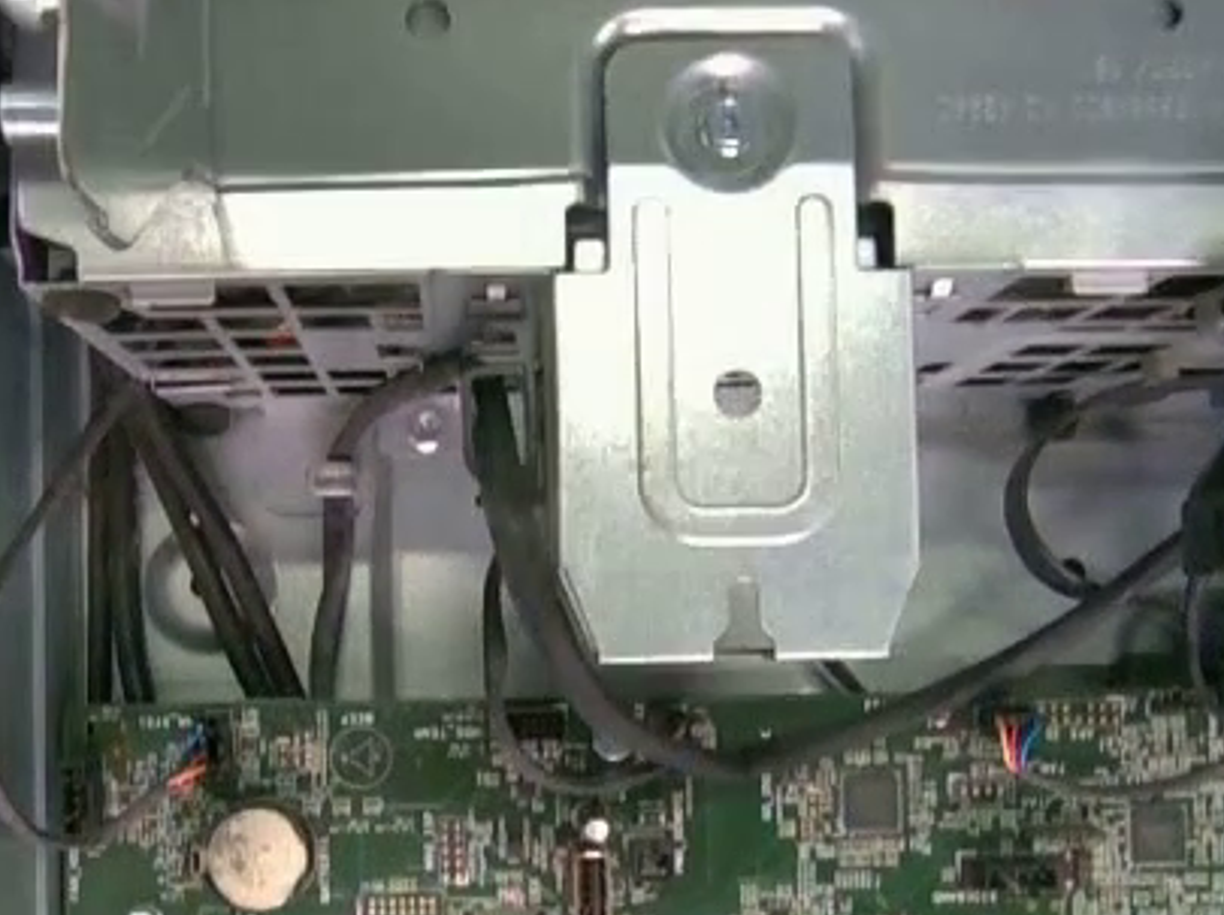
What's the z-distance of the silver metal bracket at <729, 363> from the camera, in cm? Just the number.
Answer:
16.2
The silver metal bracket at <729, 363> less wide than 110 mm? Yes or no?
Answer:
Yes
